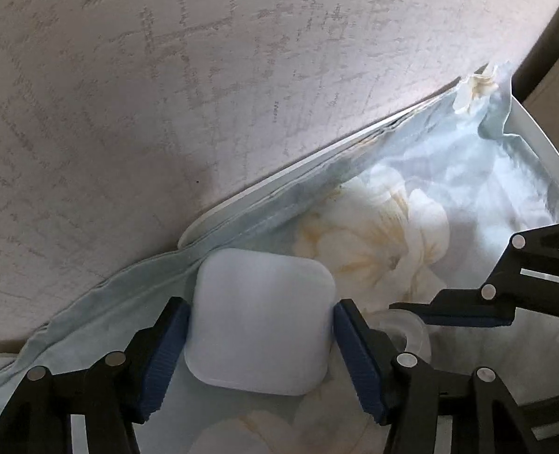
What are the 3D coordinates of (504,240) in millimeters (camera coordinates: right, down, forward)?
(165, 5, 164)

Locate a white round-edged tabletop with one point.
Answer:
(542,154)

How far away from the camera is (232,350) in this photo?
0.099 meters

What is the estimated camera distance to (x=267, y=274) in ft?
0.353

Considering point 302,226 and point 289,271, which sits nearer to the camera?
point 289,271

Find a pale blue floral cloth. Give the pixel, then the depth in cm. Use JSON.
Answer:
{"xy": [472, 206], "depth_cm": 17.3}

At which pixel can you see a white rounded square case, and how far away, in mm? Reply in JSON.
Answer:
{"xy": [261, 332], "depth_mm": 101}

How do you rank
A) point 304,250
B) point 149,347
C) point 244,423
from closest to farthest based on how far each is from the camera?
point 149,347, point 244,423, point 304,250

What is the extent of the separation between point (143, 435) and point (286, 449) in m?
0.067

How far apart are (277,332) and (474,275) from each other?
0.440 feet

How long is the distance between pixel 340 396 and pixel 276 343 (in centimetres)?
4.3

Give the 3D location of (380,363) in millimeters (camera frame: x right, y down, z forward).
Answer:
(29, 37, 70)

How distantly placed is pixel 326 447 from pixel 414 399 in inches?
2.89

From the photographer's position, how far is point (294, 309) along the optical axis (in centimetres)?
10.5

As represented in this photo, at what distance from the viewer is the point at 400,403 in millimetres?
57

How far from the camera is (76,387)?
2.16 inches

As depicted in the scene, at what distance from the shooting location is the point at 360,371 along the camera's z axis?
0.077 meters

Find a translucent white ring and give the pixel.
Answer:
[411,332]

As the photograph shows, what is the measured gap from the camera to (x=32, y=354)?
98 mm

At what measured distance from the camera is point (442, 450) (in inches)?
3.92

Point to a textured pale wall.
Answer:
(167,84)

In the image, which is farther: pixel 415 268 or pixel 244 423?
pixel 415 268
